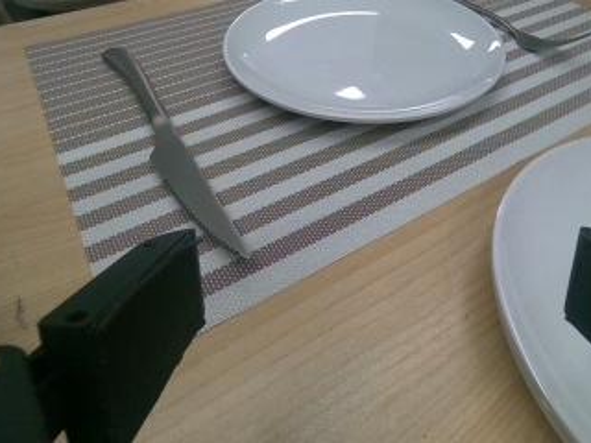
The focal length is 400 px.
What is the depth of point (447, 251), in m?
0.191
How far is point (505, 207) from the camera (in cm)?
17.7
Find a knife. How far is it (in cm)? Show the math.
Position in the image: (174, 157)
Opposite edges: (153, 168), (187, 148)
Span in pixels = sqrt((187 - 153)^2 + (168 - 148)^2) = 39 px
Actual span ≈ 2.1 cm
Depth = focal length * actual span / span in pixels = 400 * 2.1 / 39 = 21.5 cm
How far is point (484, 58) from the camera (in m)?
0.284
